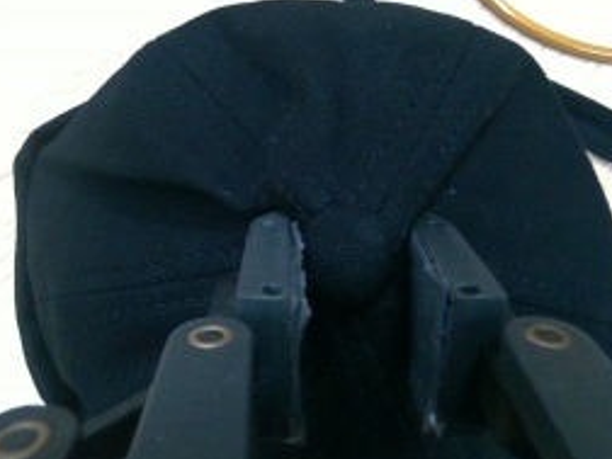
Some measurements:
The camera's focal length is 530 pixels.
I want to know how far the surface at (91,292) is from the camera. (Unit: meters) 0.114 meters
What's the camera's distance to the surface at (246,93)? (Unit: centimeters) 12.4 centimeters
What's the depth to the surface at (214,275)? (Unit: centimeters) 10.7 centimeters
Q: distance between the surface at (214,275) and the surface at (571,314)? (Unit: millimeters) 73 millimeters
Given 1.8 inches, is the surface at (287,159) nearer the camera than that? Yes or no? no
